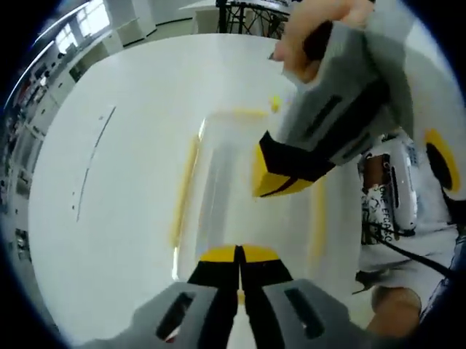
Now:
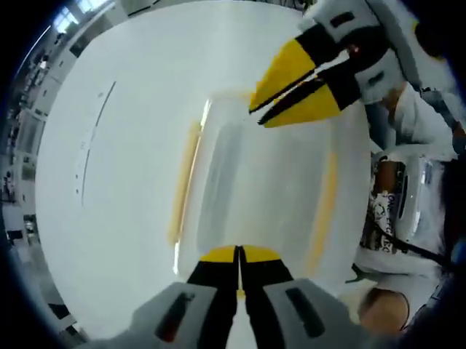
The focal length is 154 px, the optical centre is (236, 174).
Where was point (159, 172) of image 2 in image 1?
[160, 181]
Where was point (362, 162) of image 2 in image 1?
[348, 165]
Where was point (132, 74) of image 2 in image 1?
[136, 94]
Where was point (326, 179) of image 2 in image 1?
[317, 182]
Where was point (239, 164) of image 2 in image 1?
[234, 172]
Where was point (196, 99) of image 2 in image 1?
[195, 117]
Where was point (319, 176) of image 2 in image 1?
hidden
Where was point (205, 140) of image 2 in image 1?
[203, 152]
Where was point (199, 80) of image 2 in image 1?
[197, 101]
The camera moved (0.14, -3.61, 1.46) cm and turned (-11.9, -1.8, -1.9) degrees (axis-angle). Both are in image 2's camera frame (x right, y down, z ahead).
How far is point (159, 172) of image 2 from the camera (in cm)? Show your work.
Same point in image 1: (160, 181)
Lens distortion: too large to triangulate
Depth by eye ≈ 20.3 cm
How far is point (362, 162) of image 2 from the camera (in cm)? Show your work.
Same point in image 1: (348, 165)
Lens distortion: too large to triangulate
Depth by eye ≈ 20.6 cm
